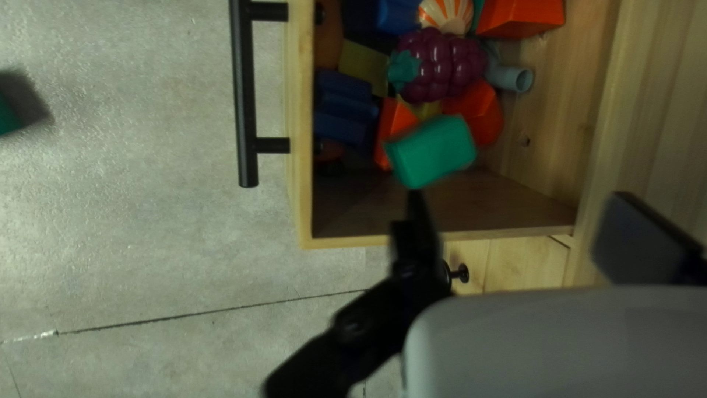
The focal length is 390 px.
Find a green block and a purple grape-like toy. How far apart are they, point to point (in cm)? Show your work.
Green block: pixel (432, 153), depth ~ 24.7 cm
Purple grape-like toy: pixel (445, 65), depth ~ 25.9 cm
Gap in the image plane ~ 6.0 cm
Depth gap = 25.9 - 24.7 = 1.2 cm
Total distance = sqrt(gap in the image plane**2 + depth gap**2) = sqrt(6.0**2 + 1.2**2) = 6.1 cm
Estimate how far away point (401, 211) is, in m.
0.232
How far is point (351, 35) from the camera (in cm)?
25.8
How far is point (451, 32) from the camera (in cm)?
27.1
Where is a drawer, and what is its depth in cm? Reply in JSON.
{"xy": [298, 133], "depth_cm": 18.3}
